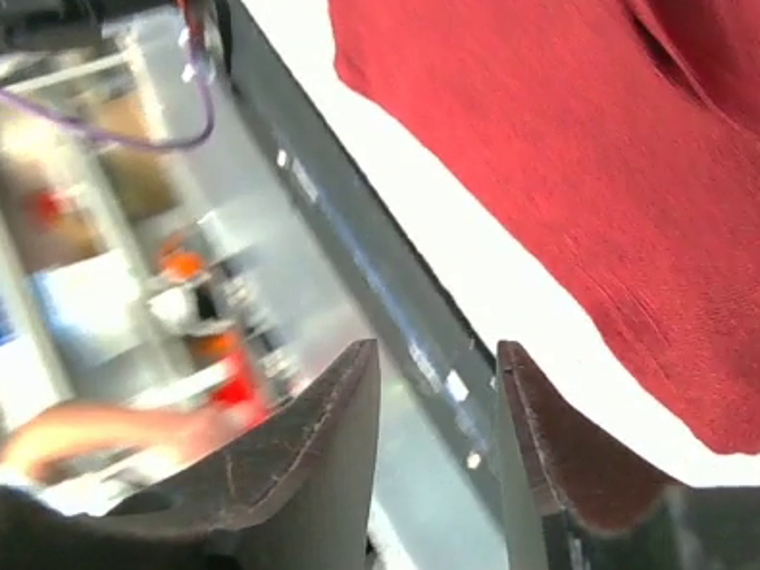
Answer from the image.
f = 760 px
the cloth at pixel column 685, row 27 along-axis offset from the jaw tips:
1.9 in
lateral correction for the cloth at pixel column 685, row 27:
Right
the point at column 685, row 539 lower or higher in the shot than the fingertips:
Lower
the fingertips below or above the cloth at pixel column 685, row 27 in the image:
Below
